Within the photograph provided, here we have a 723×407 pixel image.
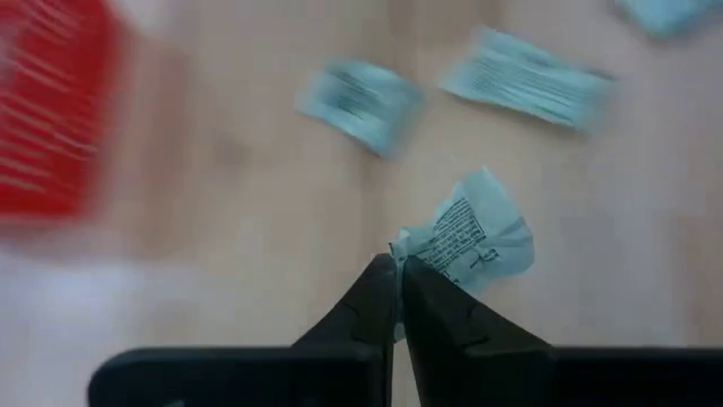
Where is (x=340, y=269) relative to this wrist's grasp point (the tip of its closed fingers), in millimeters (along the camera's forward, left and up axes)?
(36, 20, -6)

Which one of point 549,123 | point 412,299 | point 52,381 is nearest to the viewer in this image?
point 412,299

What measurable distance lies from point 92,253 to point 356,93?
0.489ft

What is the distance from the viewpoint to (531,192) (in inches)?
5.34

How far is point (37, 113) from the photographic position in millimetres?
158

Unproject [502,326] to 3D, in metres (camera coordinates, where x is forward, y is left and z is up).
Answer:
(0.065, -0.024, -0.021)

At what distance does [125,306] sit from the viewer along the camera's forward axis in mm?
164

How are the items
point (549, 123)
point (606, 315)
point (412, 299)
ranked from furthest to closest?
point (549, 123) → point (606, 315) → point (412, 299)

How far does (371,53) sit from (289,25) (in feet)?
0.160

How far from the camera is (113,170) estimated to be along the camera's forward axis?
0.187 metres

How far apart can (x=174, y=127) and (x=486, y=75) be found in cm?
15.1

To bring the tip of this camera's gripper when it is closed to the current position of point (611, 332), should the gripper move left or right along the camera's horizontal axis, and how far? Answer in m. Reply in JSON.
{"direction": "right", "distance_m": 0.071}

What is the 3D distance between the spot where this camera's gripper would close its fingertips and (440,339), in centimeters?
4.2

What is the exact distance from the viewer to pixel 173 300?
159mm

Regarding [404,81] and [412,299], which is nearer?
[412,299]

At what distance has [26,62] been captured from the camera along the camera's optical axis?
15.4 cm

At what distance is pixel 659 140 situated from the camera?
130mm

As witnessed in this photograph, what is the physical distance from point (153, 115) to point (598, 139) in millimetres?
207

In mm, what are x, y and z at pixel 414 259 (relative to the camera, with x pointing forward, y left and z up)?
(102, -14, -15)

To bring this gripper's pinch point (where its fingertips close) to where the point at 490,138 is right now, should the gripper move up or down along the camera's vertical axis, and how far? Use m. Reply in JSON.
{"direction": "up", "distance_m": 0.046}

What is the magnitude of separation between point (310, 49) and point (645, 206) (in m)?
0.155

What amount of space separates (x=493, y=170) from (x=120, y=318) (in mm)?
174

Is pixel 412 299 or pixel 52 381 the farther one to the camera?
pixel 52 381

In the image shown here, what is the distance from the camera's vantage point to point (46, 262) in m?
0.182

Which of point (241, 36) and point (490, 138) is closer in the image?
point (490, 138)

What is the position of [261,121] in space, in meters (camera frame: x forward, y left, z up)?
(0.173, 0.049, 0.040)

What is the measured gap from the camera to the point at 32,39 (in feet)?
0.516
